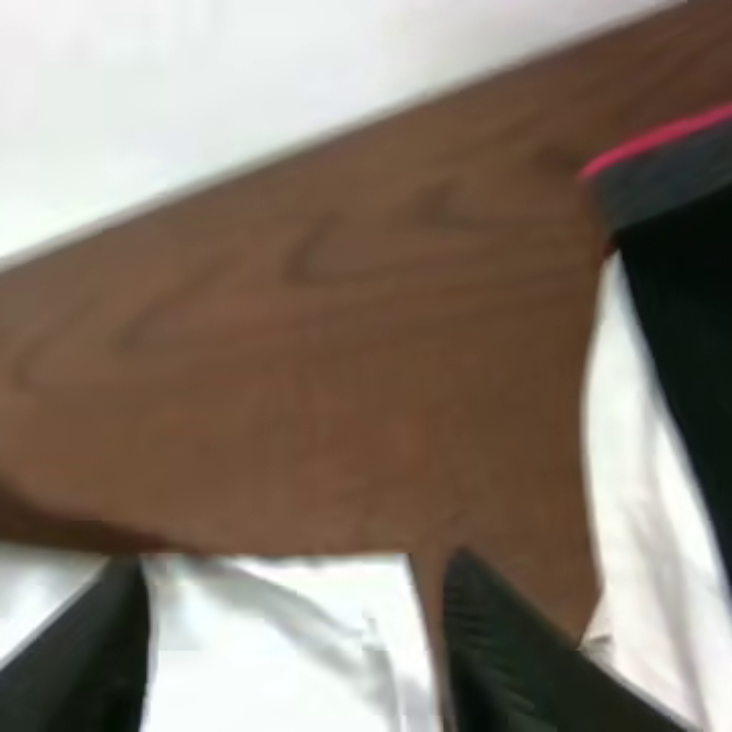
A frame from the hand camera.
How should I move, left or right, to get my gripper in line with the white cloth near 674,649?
Right, no doubt.
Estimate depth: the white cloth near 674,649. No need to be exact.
That's 28 cm.
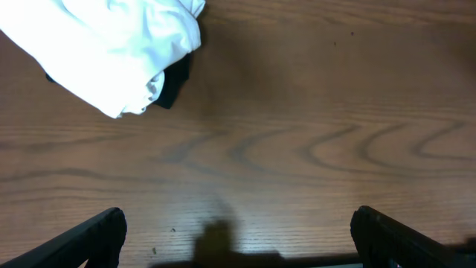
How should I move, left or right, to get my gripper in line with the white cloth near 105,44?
Left, no doubt.
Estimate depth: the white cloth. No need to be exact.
That's 28 cm.
